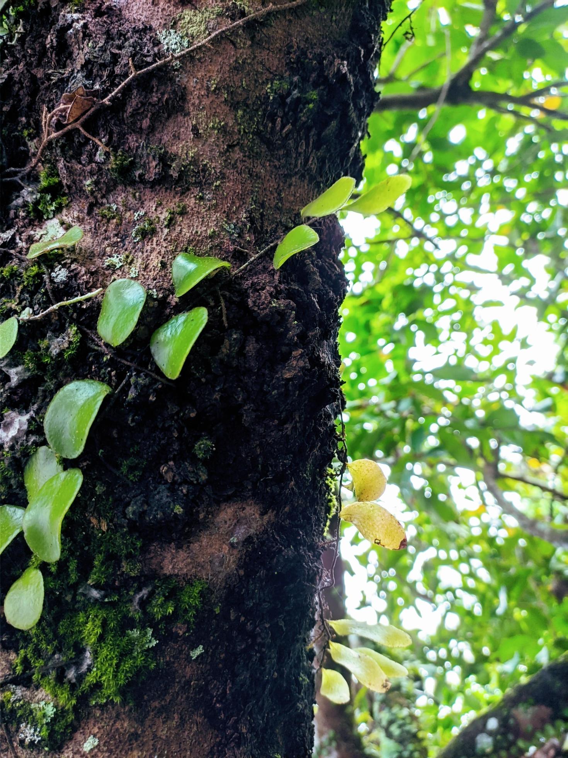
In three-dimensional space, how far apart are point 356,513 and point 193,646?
9.8 centimetres
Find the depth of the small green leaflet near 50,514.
21.1 centimetres
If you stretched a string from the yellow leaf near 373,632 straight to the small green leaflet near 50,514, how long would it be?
19.8 centimetres
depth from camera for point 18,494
23.4 centimetres
